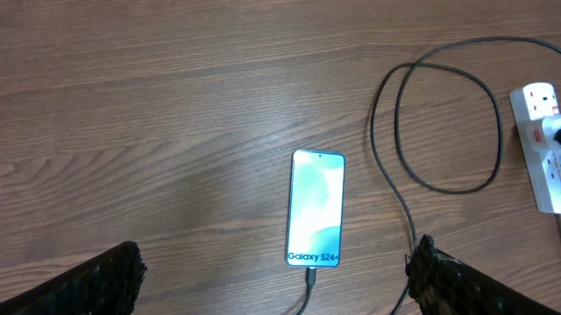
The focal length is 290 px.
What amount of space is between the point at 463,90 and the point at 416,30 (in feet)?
0.402

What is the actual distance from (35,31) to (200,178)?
283 mm

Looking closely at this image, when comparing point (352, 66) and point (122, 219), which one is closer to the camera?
point (122, 219)

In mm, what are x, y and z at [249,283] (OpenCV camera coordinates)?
(-43, 168, 381)

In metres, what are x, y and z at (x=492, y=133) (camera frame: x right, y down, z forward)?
(0.342, -0.040, 0.457)

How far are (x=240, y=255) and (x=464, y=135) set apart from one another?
389 millimetres

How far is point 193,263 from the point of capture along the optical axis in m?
0.372

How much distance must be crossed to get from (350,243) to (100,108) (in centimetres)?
38.5

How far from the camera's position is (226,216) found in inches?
15.06

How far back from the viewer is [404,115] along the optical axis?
0.435 meters

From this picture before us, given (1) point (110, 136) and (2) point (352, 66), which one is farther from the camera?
(2) point (352, 66)

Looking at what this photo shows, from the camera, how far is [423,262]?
92 mm

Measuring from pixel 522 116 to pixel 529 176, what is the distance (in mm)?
99

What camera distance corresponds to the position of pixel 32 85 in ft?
1.175

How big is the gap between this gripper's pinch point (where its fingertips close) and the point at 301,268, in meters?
0.322

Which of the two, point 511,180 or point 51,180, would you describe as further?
point 511,180

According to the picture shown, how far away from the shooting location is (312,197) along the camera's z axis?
0.394 m

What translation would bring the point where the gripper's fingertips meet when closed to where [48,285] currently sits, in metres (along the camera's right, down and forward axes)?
(-0.052, -0.005, -0.031)

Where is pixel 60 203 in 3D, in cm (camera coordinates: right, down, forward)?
(-27.7, 5.7, 35.2)

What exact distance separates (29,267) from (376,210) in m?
0.455

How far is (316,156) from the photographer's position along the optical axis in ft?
1.310

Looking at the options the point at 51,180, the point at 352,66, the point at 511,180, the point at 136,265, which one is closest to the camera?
the point at 136,265

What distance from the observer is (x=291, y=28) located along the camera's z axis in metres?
0.417

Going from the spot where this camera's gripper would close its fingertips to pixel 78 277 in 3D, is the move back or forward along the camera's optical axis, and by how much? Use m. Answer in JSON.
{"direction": "back", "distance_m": 0.027}

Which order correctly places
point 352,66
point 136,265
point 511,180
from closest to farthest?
1. point 136,265
2. point 352,66
3. point 511,180

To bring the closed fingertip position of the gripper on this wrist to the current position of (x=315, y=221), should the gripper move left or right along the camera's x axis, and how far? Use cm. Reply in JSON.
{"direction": "right", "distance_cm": 4.7}

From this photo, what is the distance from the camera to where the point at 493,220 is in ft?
1.463
